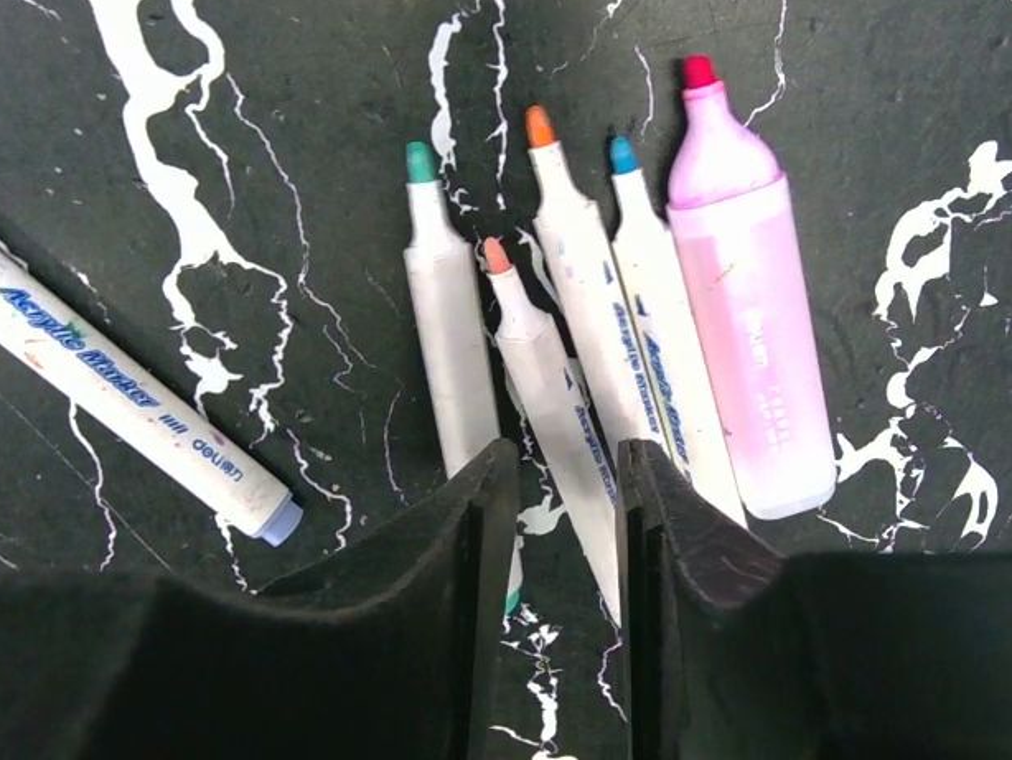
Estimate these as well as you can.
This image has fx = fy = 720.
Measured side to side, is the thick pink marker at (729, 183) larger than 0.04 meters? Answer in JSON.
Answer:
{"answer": false}
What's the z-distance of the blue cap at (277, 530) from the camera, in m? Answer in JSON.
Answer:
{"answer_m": 0.158}
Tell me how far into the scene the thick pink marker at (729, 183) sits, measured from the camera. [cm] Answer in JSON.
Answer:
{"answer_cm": 13.3}
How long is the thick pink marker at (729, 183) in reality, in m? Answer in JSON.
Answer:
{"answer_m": 0.102}
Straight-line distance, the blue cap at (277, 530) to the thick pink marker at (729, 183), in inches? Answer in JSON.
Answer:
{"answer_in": 4.8}
